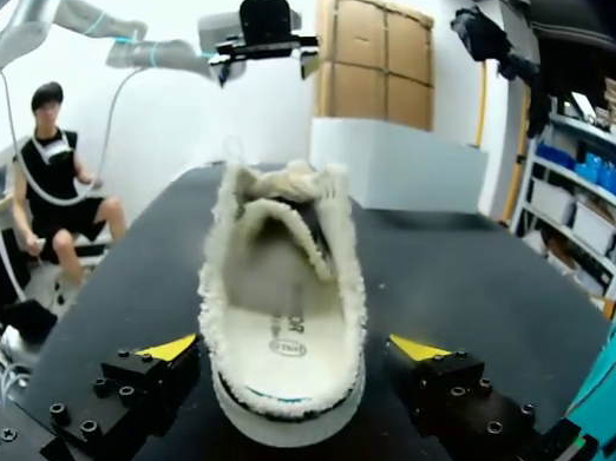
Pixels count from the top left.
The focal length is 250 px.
| gripper opening for the shoe located at (286,305) (meters) | 0.075 |
